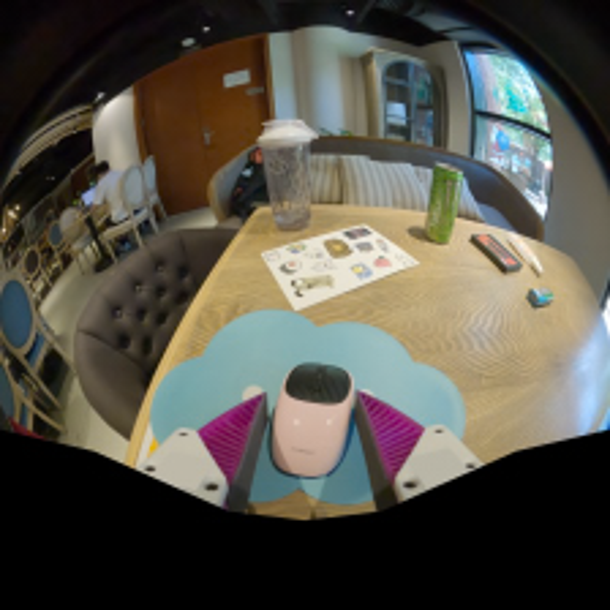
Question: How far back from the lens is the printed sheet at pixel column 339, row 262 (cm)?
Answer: 35.8

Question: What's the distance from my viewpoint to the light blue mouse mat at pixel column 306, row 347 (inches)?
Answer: 9.9

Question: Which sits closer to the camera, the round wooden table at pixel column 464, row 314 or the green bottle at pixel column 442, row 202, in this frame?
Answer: round wooden table

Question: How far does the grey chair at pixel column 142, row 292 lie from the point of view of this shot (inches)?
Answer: 21.2

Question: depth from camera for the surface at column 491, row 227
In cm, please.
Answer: 45.8

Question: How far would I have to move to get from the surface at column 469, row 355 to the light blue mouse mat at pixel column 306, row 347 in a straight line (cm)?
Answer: 19.1

